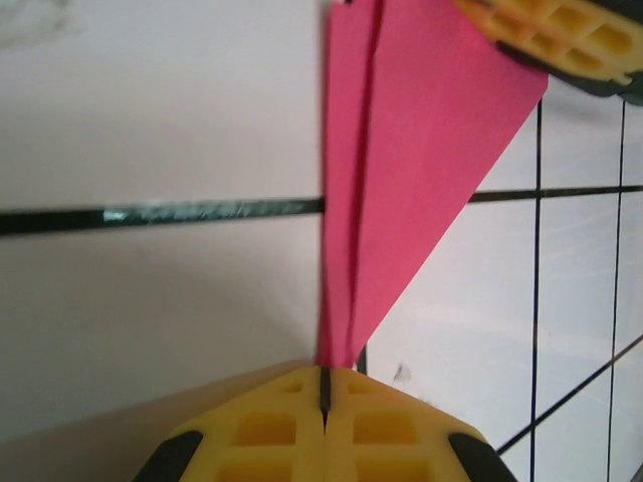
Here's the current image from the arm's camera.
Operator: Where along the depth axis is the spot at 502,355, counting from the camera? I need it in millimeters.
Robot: 152 mm
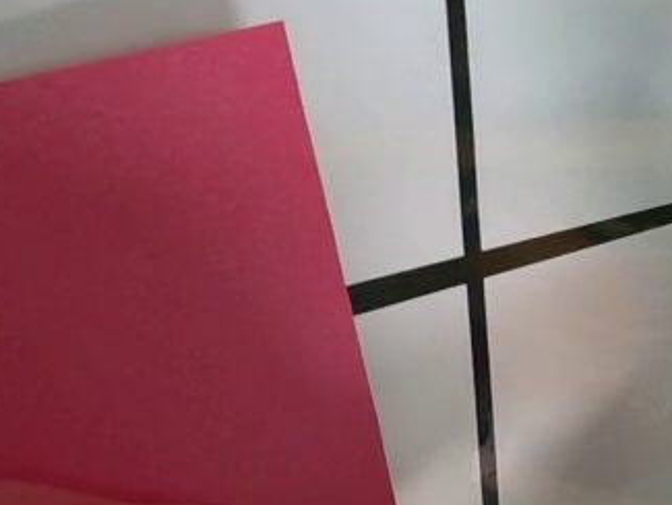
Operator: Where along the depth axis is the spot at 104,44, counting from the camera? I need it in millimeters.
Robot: 82 mm
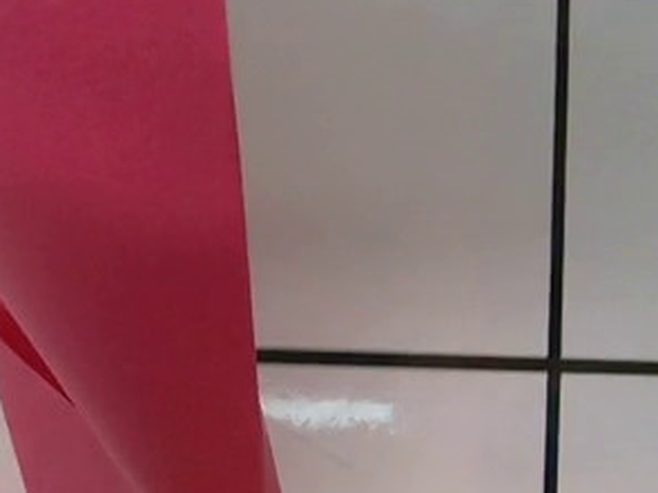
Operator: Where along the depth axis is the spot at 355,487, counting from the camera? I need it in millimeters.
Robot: 208 mm
